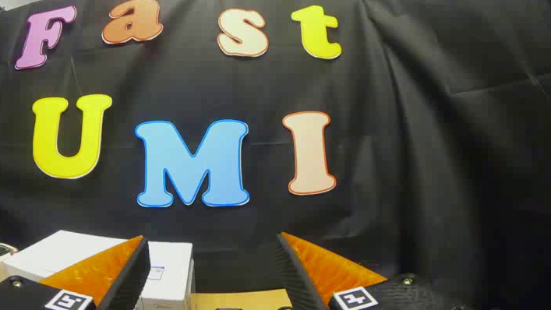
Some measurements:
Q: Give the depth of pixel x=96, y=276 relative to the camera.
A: ~3 in
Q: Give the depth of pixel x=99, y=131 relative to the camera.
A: ~25 in
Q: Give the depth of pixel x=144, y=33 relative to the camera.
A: ~26 in
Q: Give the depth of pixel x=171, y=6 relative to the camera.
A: ~28 in
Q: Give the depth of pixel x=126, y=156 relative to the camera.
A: ~26 in
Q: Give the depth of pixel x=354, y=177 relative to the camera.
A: ~35 in
